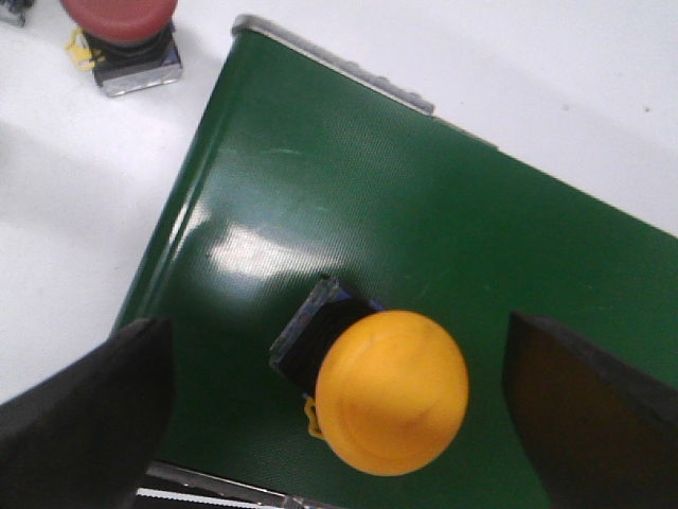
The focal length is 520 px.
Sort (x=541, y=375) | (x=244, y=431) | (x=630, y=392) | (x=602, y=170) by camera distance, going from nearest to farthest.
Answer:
1. (x=630, y=392)
2. (x=541, y=375)
3. (x=244, y=431)
4. (x=602, y=170)

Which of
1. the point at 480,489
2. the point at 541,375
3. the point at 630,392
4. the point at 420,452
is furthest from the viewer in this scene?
the point at 480,489

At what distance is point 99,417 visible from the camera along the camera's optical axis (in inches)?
3.15

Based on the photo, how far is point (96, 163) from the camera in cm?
23.7

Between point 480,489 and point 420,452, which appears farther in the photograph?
point 480,489

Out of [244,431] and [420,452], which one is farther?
[244,431]

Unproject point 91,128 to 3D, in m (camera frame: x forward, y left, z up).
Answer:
(0.237, 0.112, 0.046)

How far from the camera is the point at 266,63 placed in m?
0.186

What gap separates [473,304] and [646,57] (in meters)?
0.215

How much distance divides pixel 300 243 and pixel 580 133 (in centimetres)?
20.0

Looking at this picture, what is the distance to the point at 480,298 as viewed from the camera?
0.210m

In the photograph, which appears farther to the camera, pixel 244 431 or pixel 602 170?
pixel 602 170

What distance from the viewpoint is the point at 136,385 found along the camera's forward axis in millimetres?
93

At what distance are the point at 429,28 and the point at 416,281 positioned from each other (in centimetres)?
14.9

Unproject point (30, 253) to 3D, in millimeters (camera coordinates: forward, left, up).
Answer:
(230, 136, -10)

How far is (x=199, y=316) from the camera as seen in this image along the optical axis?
0.181 m

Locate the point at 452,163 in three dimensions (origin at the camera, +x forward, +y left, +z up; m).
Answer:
(0.206, -0.045, 0.027)

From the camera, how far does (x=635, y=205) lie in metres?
0.313

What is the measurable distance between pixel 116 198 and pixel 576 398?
0.212 meters

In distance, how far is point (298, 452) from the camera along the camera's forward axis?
0.190 metres

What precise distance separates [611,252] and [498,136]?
0.308ft

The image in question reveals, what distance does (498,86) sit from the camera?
0.289m

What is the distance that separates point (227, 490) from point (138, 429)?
10.5cm
